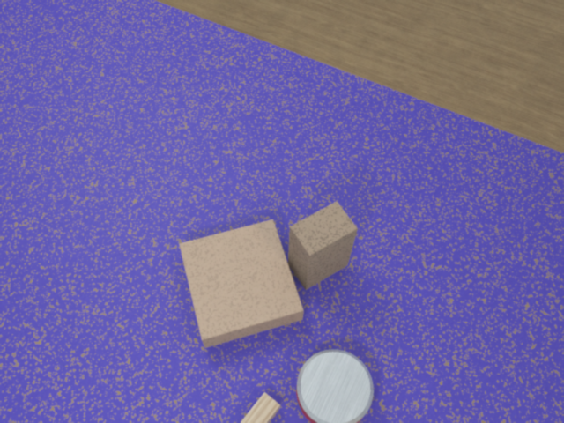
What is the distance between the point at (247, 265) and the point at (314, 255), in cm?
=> Around 10.3 centimetres.
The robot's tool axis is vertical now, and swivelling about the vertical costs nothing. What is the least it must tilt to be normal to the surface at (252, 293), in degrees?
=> Around 0°.
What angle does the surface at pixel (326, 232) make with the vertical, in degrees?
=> Around 90°.
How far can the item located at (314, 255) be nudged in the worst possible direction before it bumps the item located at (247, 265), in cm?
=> Around 0.5 centimetres.
